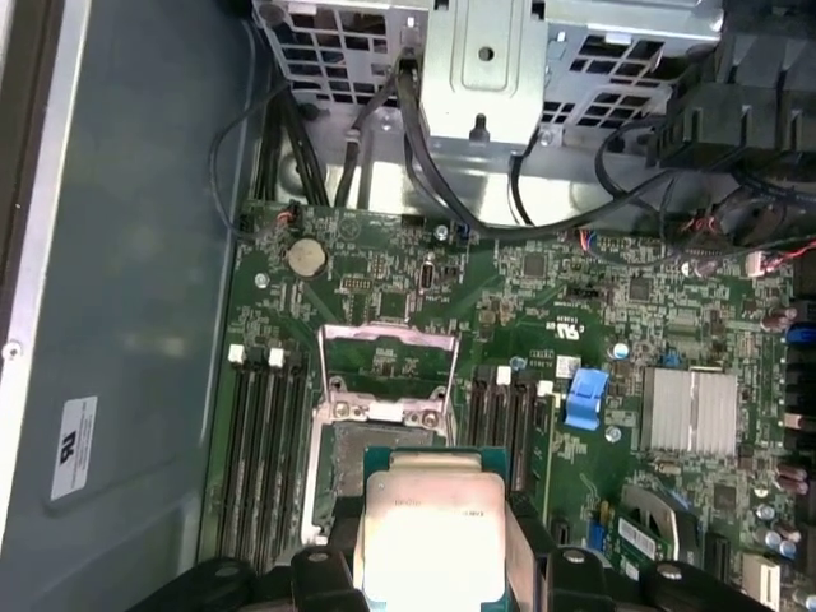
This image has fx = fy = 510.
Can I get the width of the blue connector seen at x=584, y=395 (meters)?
0.018 meters.
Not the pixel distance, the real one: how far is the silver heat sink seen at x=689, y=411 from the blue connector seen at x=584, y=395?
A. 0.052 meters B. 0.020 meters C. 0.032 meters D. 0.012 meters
A. 0.052 meters
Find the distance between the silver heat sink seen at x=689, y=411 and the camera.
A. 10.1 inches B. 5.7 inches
A. 10.1 inches
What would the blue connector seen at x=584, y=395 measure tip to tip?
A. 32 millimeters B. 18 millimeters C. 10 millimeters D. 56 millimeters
A. 32 millimeters
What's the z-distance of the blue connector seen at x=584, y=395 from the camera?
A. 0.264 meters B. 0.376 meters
A. 0.264 meters
